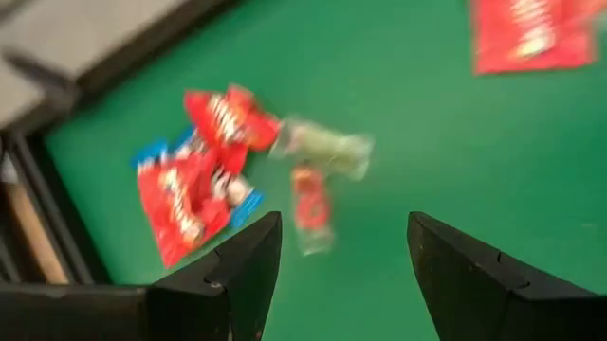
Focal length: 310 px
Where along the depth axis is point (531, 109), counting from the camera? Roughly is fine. approximately 9 in
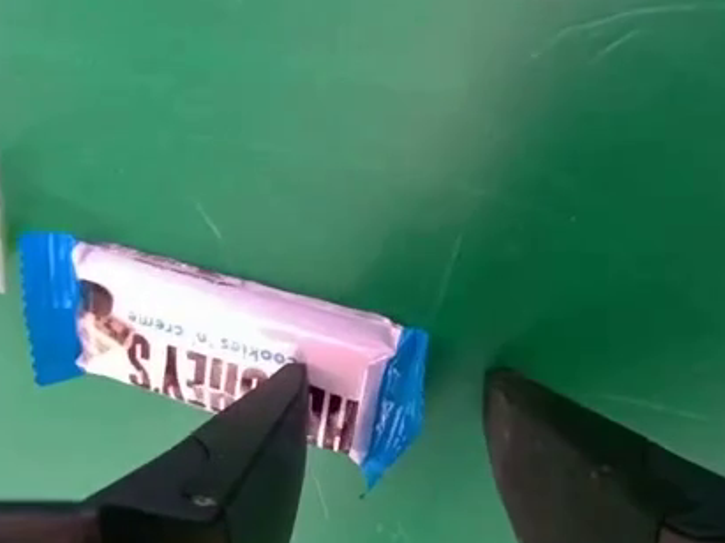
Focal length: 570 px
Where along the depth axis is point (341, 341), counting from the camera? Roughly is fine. approximately 4 in
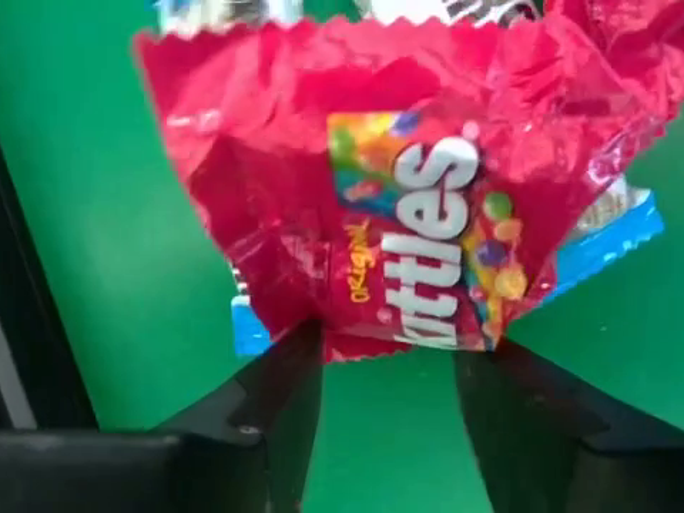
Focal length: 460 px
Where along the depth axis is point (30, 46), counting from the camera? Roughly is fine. approximately 4 in
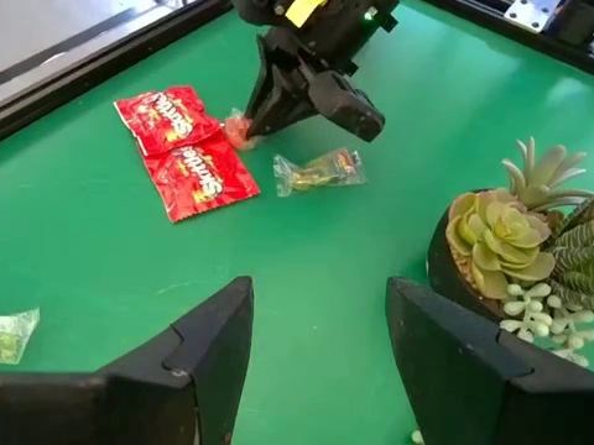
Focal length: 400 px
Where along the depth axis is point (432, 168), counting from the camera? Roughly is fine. approximately 15 in
